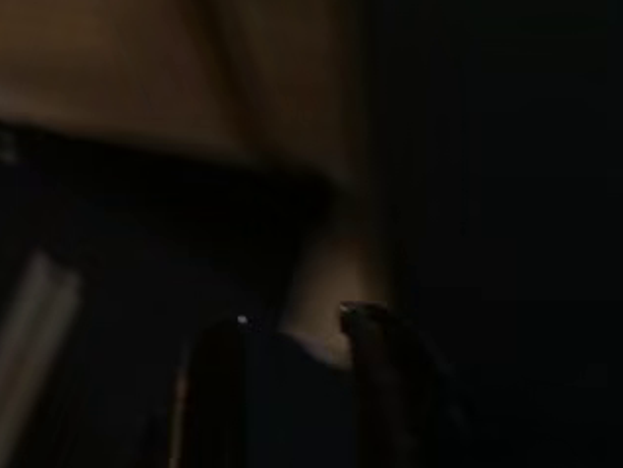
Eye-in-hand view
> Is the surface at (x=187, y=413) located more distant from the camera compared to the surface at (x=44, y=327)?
no
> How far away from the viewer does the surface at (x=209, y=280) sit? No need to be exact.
0.87 metres
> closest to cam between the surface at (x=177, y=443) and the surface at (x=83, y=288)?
the surface at (x=177, y=443)
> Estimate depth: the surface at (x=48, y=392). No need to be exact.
0.85 metres
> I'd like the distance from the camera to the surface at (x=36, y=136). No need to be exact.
0.96 metres
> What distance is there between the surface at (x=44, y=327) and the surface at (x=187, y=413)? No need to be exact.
0.84 metres
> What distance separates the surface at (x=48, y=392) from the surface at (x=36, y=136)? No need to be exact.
0.32 metres
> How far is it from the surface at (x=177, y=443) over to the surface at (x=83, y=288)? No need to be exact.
0.84 metres
